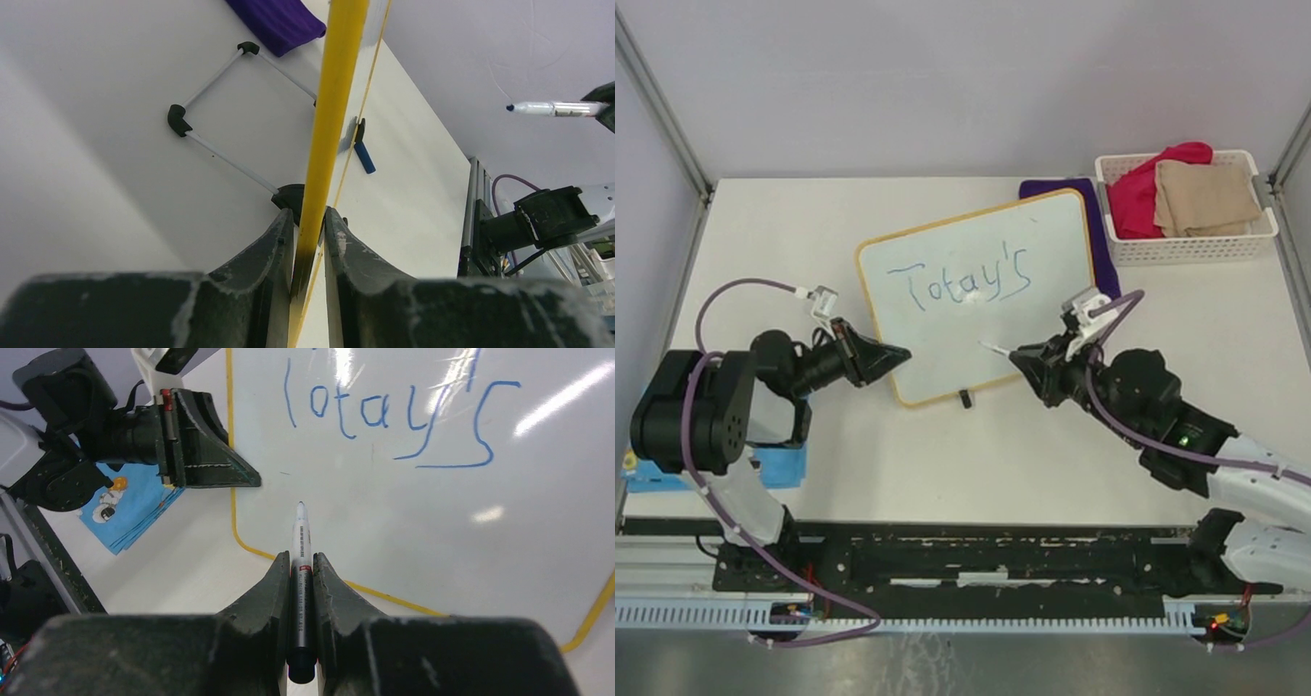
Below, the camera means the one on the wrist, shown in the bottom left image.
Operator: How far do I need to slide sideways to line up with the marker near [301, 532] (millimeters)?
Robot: Left: 1 mm
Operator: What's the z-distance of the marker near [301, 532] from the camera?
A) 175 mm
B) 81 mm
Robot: A)
